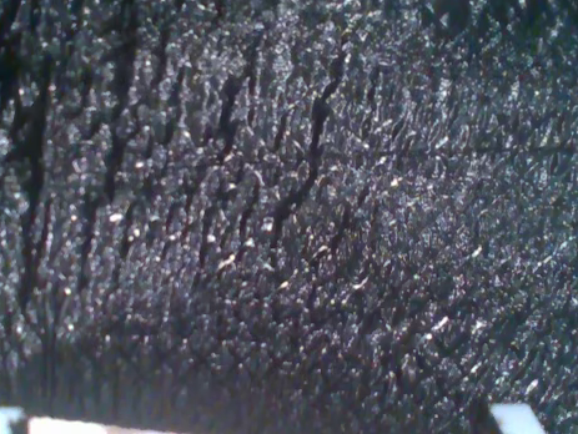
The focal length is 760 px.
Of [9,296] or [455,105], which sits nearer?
[9,296]

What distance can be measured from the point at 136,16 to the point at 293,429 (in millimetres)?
148

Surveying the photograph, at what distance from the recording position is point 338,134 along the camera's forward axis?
258 millimetres

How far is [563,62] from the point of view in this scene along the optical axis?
0.277 metres

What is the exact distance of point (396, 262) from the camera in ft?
0.821

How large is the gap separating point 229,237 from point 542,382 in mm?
112

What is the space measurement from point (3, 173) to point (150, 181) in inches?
1.81

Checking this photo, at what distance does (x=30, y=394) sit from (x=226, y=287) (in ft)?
0.226

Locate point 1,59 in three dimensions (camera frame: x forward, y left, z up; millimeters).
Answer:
(251, 95, 52)

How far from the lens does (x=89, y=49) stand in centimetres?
25.7

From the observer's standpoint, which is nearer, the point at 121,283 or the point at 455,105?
the point at 121,283

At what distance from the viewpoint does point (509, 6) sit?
28.0cm

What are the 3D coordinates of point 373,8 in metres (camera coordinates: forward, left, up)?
(0.273, -0.030, 0.074)

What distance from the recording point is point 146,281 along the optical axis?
0.240 m

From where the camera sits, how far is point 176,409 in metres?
0.240

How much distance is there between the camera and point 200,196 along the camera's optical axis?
9.73 inches

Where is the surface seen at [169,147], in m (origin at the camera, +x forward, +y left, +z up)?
(0.250, 0.040, 0.023)

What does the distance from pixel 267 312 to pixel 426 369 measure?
0.178ft

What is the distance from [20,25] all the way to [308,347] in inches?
5.66

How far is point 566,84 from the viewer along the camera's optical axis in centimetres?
27.5

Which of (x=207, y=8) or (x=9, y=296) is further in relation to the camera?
(x=207, y=8)
